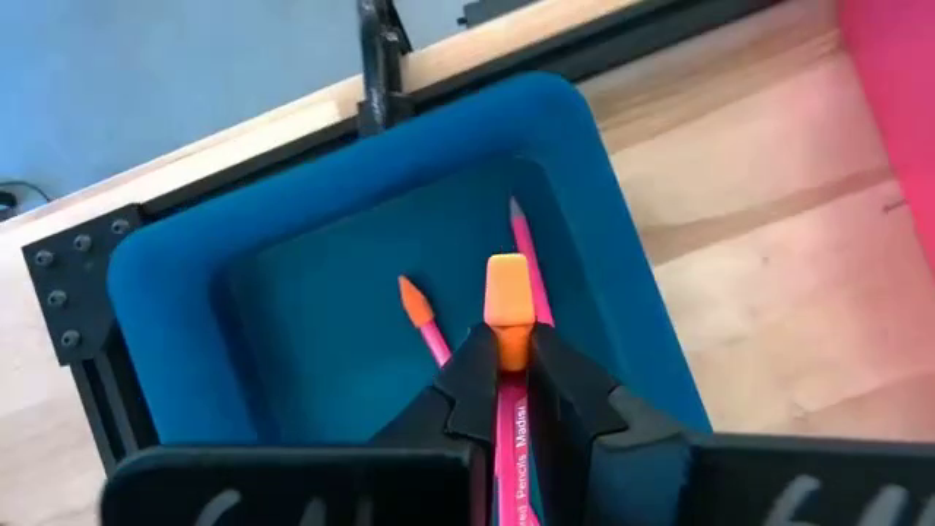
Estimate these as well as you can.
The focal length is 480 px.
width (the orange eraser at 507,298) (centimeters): 1.0
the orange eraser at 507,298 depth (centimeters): 9.9
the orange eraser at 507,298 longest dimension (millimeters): 25
